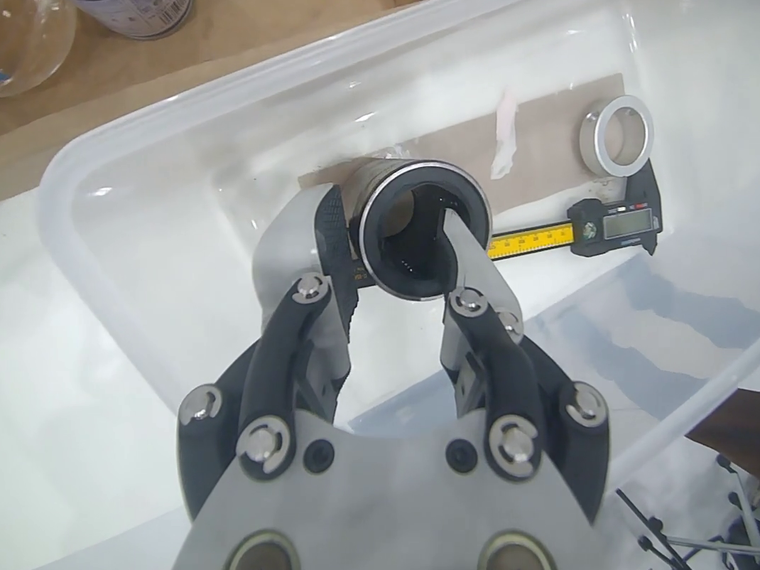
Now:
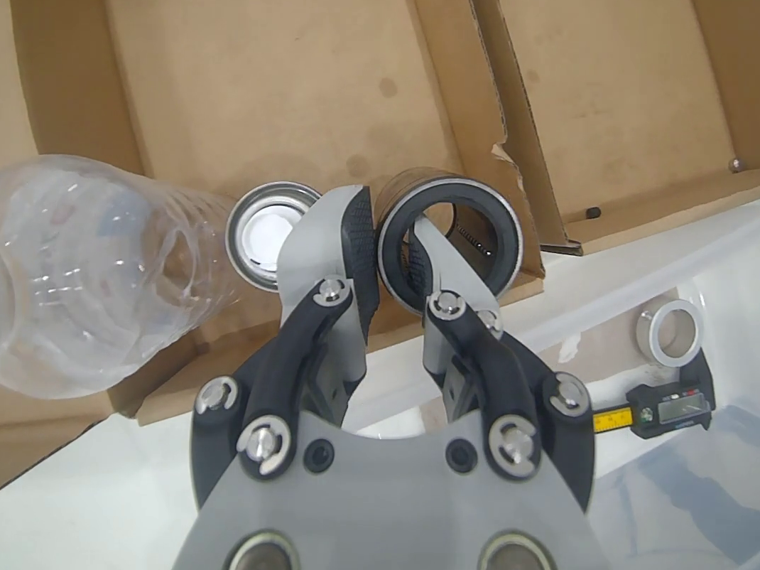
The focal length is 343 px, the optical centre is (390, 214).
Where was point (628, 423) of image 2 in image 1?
[569, 242]
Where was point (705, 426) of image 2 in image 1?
[650, 252]
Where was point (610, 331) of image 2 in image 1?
[550, 139]
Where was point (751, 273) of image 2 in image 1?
[700, 85]
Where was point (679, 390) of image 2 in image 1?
[626, 204]
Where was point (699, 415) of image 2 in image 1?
[647, 232]
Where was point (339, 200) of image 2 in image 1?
moved
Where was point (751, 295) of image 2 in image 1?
[700, 110]
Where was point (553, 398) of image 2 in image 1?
on the gripper
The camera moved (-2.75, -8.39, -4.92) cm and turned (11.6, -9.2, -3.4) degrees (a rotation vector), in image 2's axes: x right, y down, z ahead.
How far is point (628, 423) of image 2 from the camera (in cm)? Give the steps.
Match in image 1: (569, 242)
Lens distortion: too large to triangulate
Depth: about 23.4 cm
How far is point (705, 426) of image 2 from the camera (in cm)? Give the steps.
Match in image 1: (650, 252)
Lens distortion: too large to triangulate
Depth: about 23.8 cm
